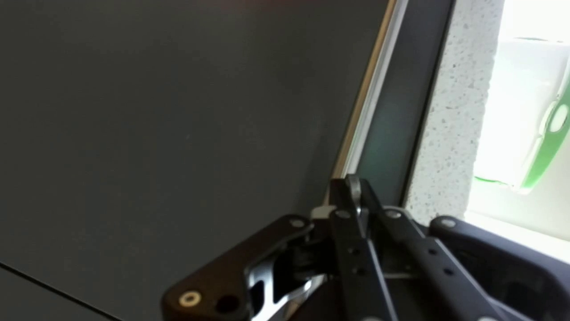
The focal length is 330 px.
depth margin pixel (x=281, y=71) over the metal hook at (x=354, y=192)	4.6 in
